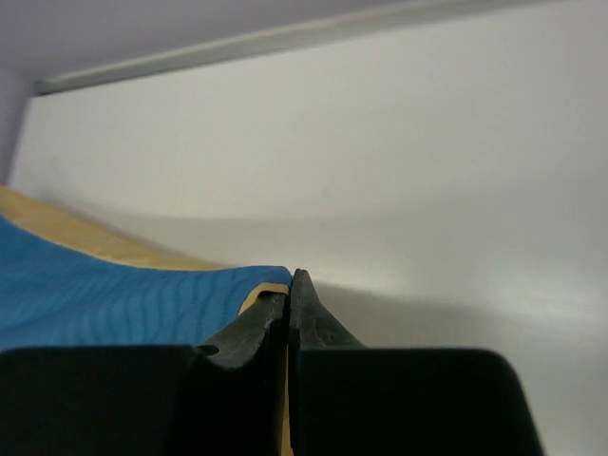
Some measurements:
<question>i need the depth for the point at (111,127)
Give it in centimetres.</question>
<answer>63.5 cm.</answer>
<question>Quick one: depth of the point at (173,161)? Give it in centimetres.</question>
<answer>55.1 cm.</answer>
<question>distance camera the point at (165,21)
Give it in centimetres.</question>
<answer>51.2 cm.</answer>
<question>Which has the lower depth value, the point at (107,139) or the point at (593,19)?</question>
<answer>The point at (593,19).</answer>
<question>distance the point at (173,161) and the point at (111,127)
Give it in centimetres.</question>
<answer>17.7 cm.</answer>
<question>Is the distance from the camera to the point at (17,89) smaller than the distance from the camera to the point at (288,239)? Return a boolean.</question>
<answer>False</answer>
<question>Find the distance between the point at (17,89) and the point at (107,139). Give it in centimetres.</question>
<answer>26.7 cm.</answer>
